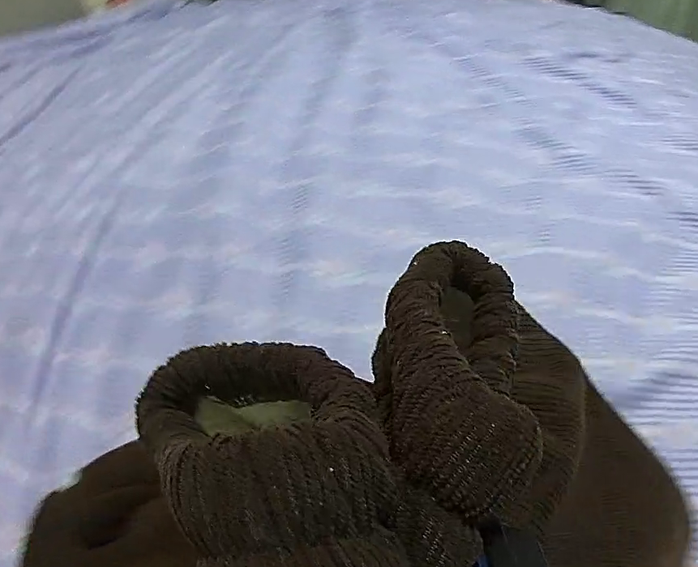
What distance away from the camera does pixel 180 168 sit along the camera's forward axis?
490mm

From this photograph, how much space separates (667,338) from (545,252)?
0.12 m

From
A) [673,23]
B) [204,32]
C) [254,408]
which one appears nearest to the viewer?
[254,408]

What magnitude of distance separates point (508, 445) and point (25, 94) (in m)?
0.97

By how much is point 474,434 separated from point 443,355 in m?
0.02

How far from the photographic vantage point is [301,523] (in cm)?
7.2

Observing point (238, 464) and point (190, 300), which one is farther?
point (190, 300)

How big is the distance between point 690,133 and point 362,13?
0.61m

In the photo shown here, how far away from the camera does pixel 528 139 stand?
496 millimetres

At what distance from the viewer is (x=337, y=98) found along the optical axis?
1.835 feet

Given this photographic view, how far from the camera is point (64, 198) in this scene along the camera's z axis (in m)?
0.49

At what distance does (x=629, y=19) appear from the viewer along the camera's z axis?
97.9 cm

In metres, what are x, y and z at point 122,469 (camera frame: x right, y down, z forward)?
(-0.106, 0.081, 0.201)

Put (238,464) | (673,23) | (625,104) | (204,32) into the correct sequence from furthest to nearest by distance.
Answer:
(673,23), (204,32), (625,104), (238,464)

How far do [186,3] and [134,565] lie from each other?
4.774 ft

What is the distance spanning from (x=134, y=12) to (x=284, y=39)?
0.64 metres

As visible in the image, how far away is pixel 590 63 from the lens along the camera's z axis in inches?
27.53

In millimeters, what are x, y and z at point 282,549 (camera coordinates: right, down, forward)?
(-12, 42, 71)

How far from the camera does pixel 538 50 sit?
0.71m

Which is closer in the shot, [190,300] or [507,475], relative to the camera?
[507,475]

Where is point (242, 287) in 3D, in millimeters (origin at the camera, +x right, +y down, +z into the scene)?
(-80, 2, 372)

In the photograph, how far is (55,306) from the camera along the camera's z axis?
0.38m

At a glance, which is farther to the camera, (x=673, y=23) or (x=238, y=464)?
(x=673, y=23)
